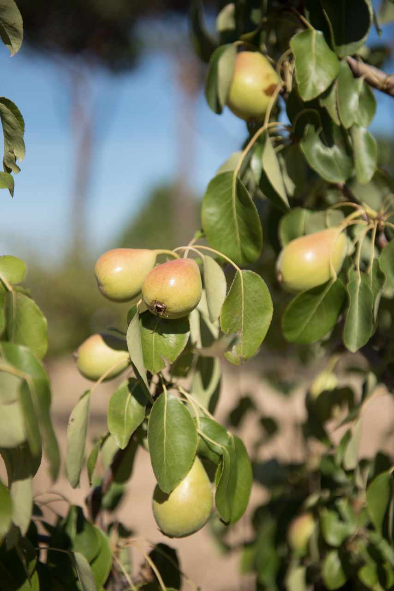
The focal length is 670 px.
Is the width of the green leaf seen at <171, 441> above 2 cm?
yes
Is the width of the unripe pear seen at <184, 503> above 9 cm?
no
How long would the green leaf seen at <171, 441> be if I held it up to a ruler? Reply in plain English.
From one end to the other, the green leaf seen at <171, 441> is roughly 7.2 cm.
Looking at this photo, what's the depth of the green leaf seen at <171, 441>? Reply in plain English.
The distance from the camera to the green leaf seen at <171, 441> is 49.6 cm.
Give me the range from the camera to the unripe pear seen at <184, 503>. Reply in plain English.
The unripe pear seen at <184, 503> sits 51.0 cm from the camera.
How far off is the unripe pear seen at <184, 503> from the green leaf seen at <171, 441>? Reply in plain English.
The straight-line distance between the green leaf seen at <171, 441> and the unripe pear seen at <184, 503> is 5.3 cm.
